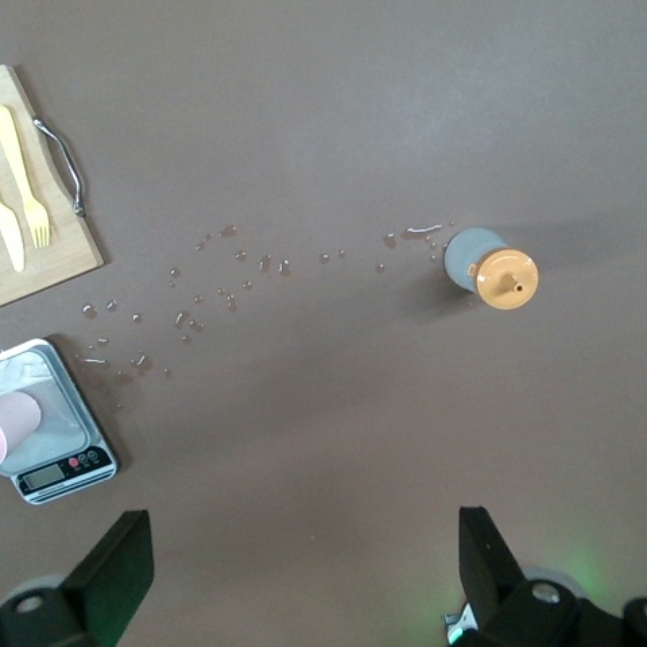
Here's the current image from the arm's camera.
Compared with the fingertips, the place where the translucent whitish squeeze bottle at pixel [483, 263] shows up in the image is higher.
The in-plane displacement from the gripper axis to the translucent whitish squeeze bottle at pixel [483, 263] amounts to 137 millimeters to the right and 79 millimeters up.
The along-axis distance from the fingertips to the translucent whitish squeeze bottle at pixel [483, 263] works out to 299 millimeters.
